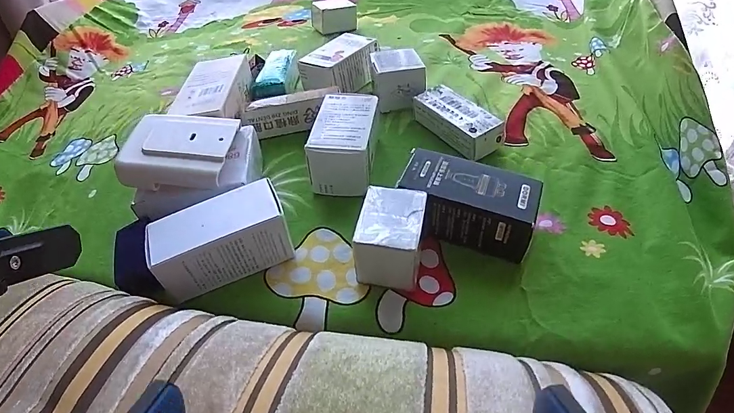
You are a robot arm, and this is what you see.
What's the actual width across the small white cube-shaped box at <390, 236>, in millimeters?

34 millimeters

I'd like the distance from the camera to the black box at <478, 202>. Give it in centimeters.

22.5 centimeters

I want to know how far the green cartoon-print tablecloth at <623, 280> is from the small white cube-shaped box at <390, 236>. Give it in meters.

0.158 meters

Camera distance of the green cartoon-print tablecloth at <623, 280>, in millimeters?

229 millimeters

